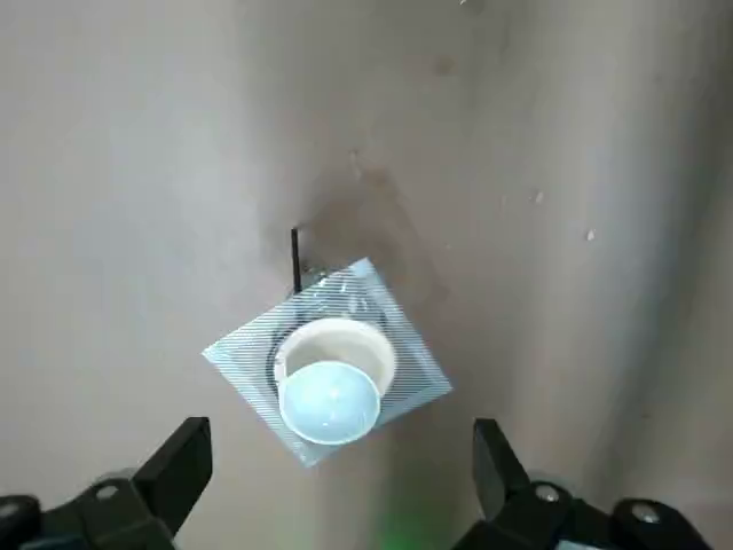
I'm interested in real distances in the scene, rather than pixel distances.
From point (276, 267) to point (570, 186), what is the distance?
0.28m

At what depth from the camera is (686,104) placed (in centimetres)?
39.6

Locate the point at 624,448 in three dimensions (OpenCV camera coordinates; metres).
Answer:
(0.335, 0.219, 0.576)

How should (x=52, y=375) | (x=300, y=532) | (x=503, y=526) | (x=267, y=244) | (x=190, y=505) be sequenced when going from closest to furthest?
(x=503, y=526)
(x=190, y=505)
(x=267, y=244)
(x=52, y=375)
(x=300, y=532)

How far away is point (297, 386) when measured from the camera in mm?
283

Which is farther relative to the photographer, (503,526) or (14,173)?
(14,173)

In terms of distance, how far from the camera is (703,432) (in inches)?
22.92

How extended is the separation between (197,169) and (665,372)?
0.56 metres

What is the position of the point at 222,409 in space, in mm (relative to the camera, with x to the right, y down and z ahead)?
(-155, 136, 471)

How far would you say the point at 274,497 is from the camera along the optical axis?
533 millimetres

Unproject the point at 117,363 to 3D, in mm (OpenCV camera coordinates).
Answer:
(-246, 81, 432)

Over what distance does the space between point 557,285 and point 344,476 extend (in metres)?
0.33

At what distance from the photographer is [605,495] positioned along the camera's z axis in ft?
2.00

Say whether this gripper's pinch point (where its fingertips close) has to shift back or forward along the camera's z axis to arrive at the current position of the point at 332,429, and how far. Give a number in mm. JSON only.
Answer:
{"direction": "forward", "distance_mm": 141}

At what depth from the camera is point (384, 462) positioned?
0.53 metres

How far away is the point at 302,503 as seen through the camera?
0.54 meters

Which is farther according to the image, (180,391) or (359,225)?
(180,391)

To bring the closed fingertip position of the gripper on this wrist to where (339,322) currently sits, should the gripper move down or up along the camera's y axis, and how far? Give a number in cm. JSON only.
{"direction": "up", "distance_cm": 2.4}

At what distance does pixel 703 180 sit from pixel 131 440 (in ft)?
2.10

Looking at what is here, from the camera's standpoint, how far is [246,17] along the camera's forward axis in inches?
12.91

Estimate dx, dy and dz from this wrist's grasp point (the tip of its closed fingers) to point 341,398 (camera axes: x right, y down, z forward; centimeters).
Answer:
(-0.9, 2.5, 13.3)

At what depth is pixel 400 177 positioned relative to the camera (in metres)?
0.39

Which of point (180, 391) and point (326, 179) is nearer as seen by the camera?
point (326, 179)

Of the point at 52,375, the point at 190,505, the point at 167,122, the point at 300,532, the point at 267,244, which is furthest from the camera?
the point at 300,532

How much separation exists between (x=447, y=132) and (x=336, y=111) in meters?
0.10

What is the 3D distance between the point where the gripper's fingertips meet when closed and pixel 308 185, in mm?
268

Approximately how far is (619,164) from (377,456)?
404 mm
